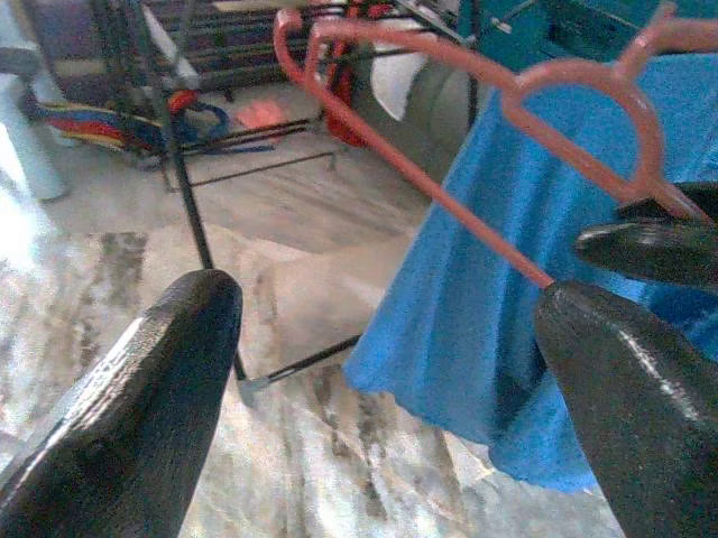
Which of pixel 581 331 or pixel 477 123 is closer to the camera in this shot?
pixel 581 331

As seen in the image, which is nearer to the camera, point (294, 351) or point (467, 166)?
point (467, 166)

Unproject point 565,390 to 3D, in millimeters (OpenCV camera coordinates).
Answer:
(39, 24, 89)

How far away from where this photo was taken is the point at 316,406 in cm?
87.2

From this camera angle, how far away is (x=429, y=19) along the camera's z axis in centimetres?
85.2

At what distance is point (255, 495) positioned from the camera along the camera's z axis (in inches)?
29.73

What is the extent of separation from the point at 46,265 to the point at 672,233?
3.891ft

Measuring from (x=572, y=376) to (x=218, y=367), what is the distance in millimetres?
67

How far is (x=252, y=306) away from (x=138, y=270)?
0.28m

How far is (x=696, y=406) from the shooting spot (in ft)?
0.20

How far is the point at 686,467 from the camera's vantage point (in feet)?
0.20

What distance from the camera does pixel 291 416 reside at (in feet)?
2.80

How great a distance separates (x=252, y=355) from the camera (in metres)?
0.93

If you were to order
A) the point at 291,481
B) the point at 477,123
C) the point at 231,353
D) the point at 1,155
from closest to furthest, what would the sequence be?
1. the point at 231,353
2. the point at 477,123
3. the point at 291,481
4. the point at 1,155

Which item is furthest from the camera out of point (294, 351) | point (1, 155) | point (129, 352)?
point (1, 155)

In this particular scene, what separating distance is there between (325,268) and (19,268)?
67.5cm

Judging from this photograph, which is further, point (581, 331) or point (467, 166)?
point (467, 166)

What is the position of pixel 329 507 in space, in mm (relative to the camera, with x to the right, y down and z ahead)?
(-59, 399, 758)

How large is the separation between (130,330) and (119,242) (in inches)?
45.18

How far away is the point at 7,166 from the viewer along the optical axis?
120.9 cm

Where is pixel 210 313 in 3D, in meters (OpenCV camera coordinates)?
(-0.028, 0.008, 0.082)

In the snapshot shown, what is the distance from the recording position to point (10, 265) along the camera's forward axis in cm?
100.4
